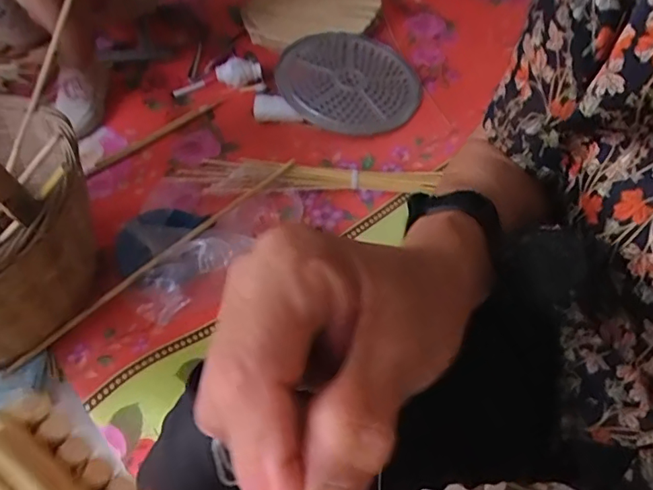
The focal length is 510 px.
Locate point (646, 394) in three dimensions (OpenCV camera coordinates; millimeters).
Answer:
(176, 82, 282)

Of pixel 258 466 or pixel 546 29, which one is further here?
pixel 546 29

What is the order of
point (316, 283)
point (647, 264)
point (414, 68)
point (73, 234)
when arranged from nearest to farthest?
point (316, 283) → point (647, 264) → point (73, 234) → point (414, 68)

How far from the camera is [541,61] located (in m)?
0.298

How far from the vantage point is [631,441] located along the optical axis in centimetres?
27.6

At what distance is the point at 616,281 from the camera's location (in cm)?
26.1

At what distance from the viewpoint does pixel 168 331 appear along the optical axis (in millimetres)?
805

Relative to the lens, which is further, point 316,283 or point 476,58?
point 476,58

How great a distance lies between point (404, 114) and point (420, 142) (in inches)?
4.57

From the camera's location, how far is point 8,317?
2.154ft

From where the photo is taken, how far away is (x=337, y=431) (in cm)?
13.2

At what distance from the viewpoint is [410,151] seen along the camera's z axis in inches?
43.32

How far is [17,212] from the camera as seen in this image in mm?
612

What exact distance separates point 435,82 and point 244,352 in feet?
4.194

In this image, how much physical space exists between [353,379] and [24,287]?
65.5cm

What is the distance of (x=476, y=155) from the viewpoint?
371 millimetres

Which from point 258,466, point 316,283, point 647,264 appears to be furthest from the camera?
point 647,264

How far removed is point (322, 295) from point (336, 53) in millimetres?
1264

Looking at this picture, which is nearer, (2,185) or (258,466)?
(258,466)

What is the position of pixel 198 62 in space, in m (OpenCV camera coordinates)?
(-0.427, -0.609, 1.707)

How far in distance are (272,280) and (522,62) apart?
24.6 centimetres

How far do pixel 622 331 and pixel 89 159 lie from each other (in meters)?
1.232

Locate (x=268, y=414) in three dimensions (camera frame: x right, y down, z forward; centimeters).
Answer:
(-1.4, 4.2, 12.9)
